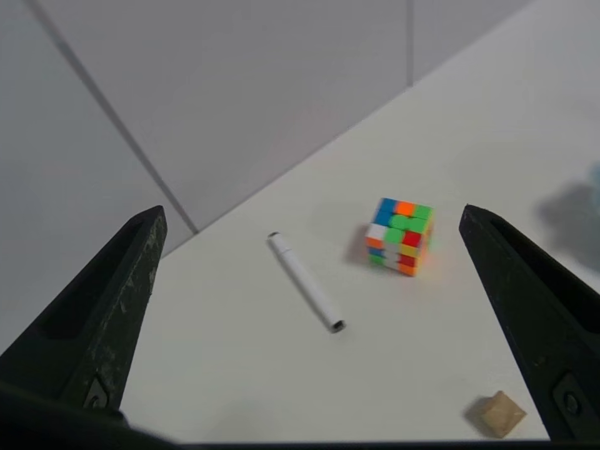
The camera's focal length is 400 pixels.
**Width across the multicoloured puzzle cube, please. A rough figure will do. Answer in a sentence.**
The width of the multicoloured puzzle cube is 61 millimeters.

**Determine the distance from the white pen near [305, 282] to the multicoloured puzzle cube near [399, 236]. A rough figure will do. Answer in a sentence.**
The segment joining the white pen and the multicoloured puzzle cube has a length of 121 millimeters.

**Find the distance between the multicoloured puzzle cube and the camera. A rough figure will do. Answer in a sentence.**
Looking through the camera, the multicoloured puzzle cube is about 412 millimeters away.

